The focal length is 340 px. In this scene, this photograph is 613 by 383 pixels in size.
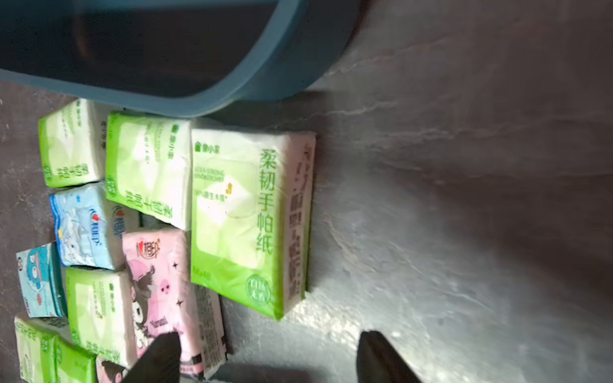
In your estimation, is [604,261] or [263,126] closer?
[604,261]

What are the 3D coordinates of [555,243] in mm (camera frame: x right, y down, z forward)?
(80, 15, 122)

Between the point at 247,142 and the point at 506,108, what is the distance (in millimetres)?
95

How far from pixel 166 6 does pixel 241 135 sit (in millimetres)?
106

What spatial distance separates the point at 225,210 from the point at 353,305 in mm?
70

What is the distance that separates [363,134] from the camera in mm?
147

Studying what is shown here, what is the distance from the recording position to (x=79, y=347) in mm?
232

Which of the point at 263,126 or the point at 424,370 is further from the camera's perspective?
the point at 263,126

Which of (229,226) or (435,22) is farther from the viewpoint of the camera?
(229,226)

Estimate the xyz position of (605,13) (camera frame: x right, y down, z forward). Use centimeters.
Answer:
(8.8, -5.0, 10.9)

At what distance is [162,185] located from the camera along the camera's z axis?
16.7 cm

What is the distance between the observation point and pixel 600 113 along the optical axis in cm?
11.3

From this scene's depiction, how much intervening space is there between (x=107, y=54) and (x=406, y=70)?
0.656 feet

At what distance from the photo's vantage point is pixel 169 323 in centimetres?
17.3

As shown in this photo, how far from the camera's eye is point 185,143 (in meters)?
0.158

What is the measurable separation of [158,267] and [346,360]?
104 mm

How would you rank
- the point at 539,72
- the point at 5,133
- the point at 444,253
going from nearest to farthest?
the point at 539,72 < the point at 444,253 < the point at 5,133

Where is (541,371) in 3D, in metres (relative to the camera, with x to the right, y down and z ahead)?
(0.077, 0.056, 0.129)

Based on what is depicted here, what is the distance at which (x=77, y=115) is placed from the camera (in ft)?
0.648

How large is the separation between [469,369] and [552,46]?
10.9 cm

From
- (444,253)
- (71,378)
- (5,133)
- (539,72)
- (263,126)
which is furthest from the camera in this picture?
(5,133)

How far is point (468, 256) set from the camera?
0.134m

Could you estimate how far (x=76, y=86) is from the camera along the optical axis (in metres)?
0.133
